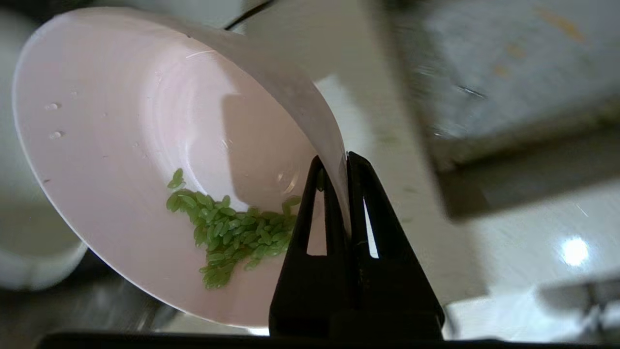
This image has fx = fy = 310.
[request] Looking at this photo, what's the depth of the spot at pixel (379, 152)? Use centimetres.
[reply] Roughly 37.3 cm
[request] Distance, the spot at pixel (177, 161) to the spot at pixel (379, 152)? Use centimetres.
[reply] Roughly 24.7 cm
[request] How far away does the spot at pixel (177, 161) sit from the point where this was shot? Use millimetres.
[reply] Roughly 188 mm
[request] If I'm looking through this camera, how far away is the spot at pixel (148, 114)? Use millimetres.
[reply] Roughly 170 mm
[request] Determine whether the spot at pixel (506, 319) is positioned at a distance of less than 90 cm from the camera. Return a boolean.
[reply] True
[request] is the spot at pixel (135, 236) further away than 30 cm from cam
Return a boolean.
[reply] False
